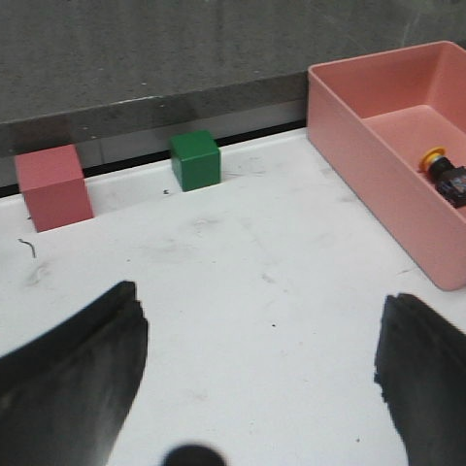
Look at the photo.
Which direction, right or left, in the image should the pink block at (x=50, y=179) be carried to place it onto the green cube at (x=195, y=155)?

right

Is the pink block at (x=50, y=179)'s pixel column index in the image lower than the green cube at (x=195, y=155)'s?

yes

